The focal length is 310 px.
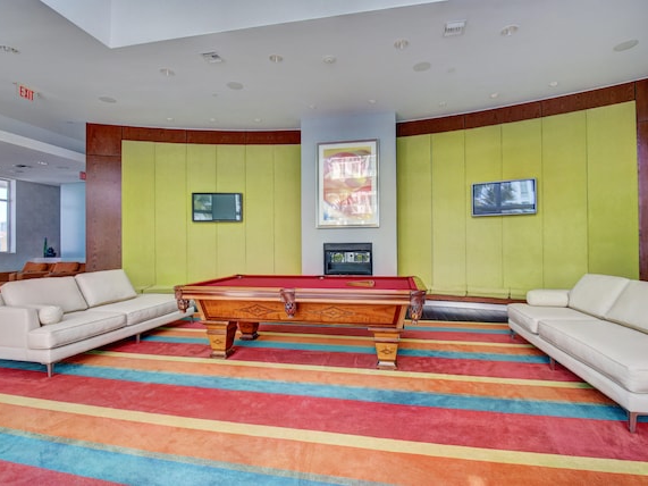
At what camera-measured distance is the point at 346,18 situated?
326 centimetres

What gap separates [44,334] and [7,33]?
11.1ft

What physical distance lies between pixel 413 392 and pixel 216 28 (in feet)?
13.8

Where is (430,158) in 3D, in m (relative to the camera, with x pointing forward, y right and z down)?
(6.09, 2.13, -1.68)

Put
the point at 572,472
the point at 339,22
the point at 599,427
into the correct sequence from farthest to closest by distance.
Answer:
the point at 339,22
the point at 599,427
the point at 572,472

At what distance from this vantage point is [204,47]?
3.84m

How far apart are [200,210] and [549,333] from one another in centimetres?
644

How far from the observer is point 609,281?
318 centimetres

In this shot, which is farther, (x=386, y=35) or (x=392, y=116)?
(x=392, y=116)

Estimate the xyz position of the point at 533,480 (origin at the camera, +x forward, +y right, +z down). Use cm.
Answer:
(154, 107, 121)

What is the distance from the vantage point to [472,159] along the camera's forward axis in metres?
5.76

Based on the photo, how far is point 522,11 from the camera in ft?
10.2

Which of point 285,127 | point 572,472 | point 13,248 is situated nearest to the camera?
point 572,472

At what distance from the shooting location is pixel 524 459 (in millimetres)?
1693

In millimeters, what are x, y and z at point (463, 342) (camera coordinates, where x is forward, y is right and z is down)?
(3685, 1692, 1201)

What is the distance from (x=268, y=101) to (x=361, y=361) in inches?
175

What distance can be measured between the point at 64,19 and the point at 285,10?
2350mm

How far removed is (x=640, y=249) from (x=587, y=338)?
333 centimetres

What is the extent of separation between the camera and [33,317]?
3147 millimetres

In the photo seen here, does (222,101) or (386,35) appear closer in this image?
(386,35)

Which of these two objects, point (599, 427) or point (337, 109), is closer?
point (599, 427)

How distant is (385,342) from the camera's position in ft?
9.68

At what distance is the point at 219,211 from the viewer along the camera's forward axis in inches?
270
